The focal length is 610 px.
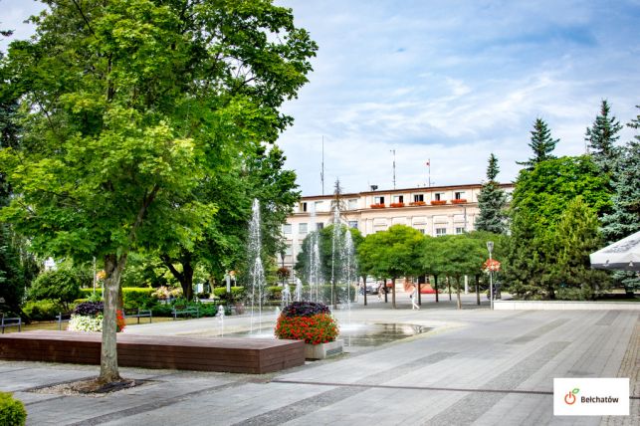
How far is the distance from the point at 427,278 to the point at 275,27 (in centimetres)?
6763

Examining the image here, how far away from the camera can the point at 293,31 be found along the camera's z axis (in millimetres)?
15852

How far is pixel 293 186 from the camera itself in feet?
148

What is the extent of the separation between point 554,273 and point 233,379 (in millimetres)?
28838

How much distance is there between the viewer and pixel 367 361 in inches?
568

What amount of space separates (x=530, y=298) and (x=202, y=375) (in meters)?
29.0

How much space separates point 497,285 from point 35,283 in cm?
3132

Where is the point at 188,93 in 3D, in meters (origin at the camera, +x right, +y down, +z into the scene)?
(-3.04, -2.77, 14.00)

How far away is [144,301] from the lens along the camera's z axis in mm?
37812

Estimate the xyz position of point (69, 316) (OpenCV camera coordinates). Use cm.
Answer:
(-1311, 538, 3164)

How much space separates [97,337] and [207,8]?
9040mm

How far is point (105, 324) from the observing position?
1212 cm

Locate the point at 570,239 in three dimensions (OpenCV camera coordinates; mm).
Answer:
(15105, 1588, 36469)

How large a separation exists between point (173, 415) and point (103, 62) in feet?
24.0

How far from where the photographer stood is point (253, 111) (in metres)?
13.8

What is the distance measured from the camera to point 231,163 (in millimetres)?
13367

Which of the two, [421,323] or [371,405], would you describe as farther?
[421,323]

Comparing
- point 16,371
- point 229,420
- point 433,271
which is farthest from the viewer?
point 433,271

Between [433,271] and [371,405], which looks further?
[433,271]

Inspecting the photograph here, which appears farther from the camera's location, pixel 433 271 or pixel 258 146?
pixel 433 271

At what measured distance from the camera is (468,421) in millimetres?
8344

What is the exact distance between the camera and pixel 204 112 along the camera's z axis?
12594 mm

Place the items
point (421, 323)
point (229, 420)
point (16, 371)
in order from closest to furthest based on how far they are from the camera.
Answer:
point (229, 420) → point (16, 371) → point (421, 323)
